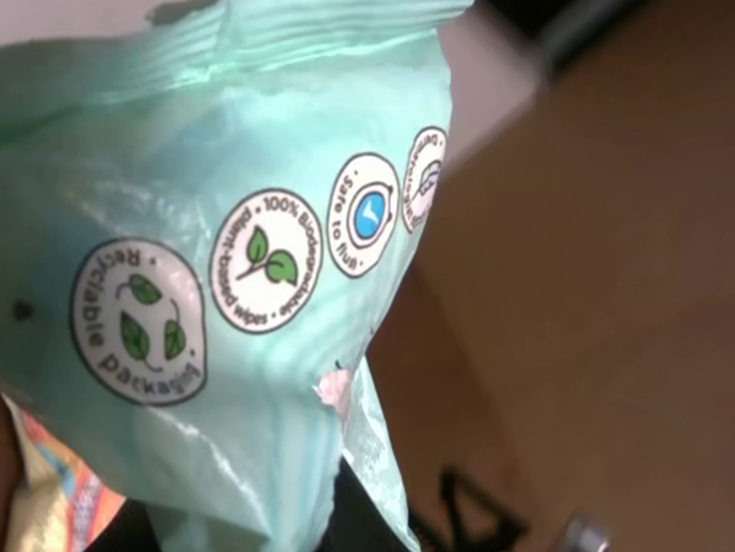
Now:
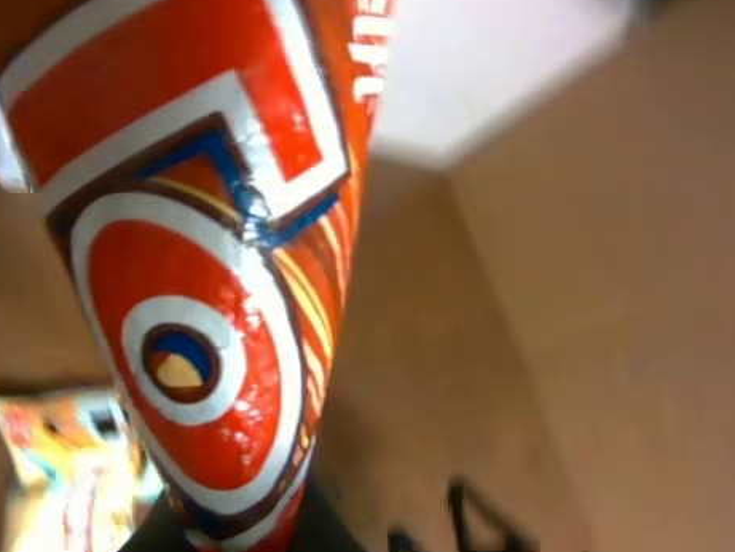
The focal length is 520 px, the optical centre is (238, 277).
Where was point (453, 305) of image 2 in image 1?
[416, 336]
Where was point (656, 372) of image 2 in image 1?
[602, 387]
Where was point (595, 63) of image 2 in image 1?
[515, 120]
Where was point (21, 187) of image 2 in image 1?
hidden
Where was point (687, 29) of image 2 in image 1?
[583, 92]
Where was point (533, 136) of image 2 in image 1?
[470, 184]
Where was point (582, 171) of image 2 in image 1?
[516, 212]
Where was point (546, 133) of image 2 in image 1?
[481, 181]
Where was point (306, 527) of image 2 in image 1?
on the gripper
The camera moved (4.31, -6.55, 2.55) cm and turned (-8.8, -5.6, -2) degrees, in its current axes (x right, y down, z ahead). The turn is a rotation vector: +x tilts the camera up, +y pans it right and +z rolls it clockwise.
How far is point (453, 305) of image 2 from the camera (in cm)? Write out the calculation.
Match in image 1: (416, 336)
Lens distortion: small
Without the rotation = (416, 336) rotated by (8.8, 5.6, 2) degrees = (473, 264)
Shift in y = 264 − 305 = -41 px
Pixels from centre = 264 − 277 = -13 px
Depth = (focal length × move down − pixels from centre × move ahead) / shift = (520 × (-6.55) − (-13) × 2.55) / (-41) = (-3406 − (-33.15)) / (-41) = -3372.85 / (-41) = 82.3 cm
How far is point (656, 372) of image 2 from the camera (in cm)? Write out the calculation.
Match in image 1: (602, 387)
Lens distortion: small
Without the rotation = (602, 387) rotated by (8.8, 5.6, 2) degrees = (671, 325)
Shift in y = 325 − 372 = -47 px
Pixels from centre = 325 − 277 = 48 px
Depth = (focal length × move down − pixels from centre × move ahead) / shift = (520 × (-6.55) − 48 × 2.55) / (-47) = (-3406 − 122.4) / (-47) = -3528.4 / (-47) = 75.1 cm
